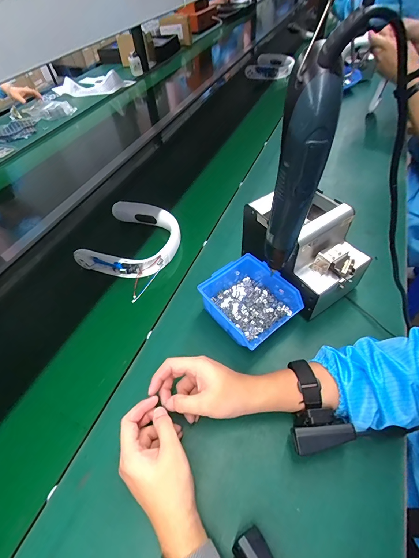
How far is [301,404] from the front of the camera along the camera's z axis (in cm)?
37.0

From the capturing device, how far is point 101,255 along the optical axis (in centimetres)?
58.4

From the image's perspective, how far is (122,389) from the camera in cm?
45.3

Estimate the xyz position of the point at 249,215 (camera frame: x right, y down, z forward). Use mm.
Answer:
(67, -110, 488)

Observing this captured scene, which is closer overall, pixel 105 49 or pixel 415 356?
pixel 415 356

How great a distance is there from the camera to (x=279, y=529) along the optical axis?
1.127 ft

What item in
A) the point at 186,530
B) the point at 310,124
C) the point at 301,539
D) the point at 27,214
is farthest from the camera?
the point at 27,214

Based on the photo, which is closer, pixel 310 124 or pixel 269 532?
pixel 310 124

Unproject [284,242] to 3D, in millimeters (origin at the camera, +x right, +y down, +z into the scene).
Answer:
(76, -38, 293)

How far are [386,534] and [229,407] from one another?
0.208 m

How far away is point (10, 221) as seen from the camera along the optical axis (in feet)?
5.545

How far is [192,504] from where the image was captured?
1.033 ft

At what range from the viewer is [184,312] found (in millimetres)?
519

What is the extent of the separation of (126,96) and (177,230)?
1297 mm

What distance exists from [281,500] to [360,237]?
517mm

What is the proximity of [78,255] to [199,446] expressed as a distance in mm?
433

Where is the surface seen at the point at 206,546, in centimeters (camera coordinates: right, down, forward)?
(-0.4, 26.6, 29.9)

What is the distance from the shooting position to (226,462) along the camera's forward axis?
383mm

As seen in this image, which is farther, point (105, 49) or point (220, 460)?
point (105, 49)

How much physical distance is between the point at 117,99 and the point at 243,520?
1.763m

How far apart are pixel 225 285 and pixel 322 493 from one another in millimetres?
322

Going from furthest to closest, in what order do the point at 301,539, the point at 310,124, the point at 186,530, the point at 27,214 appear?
the point at 27,214 > the point at 301,539 > the point at 186,530 > the point at 310,124

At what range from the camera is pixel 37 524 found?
34.9 centimetres
